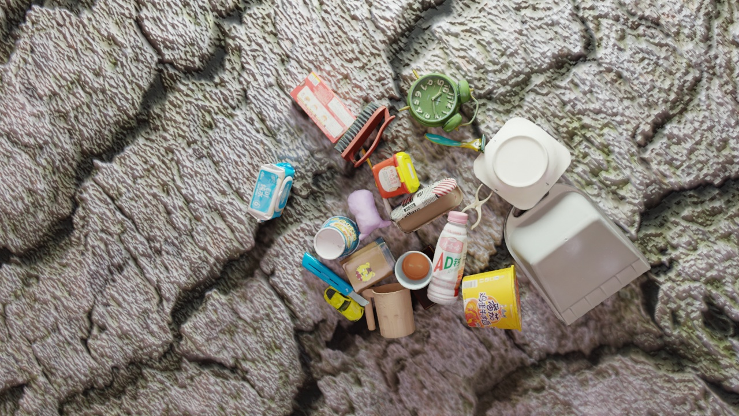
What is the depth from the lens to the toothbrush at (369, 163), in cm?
119.7
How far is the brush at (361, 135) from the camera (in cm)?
116.2
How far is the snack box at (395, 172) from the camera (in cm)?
115.7
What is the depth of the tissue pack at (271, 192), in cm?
120.2
